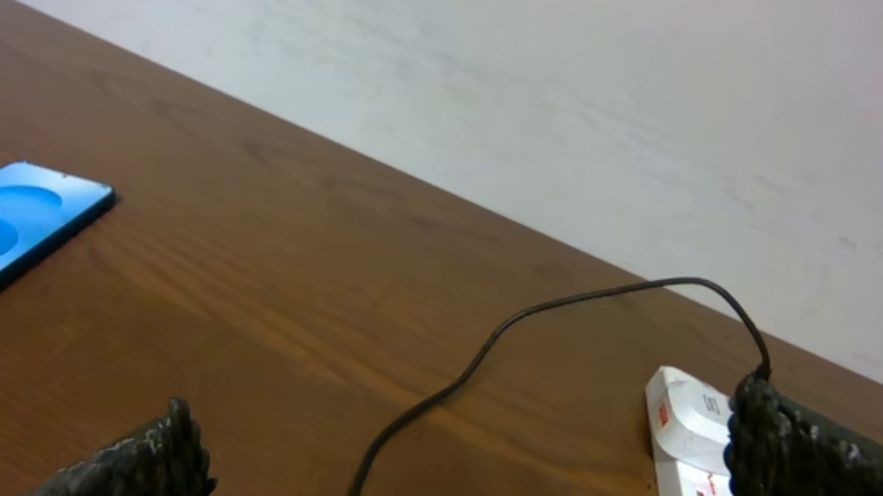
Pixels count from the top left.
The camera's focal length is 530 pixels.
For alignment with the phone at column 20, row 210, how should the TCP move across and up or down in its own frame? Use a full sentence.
The sideways and vertical offset from the gripper's axis to the phone at column 20, row 210 is 28.6 centimetres left and 4.5 centimetres down.

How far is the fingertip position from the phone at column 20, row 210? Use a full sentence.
The distance from the fingertips to the phone at column 20, row 210 is 38.4 centimetres.

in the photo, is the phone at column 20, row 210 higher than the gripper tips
Yes.

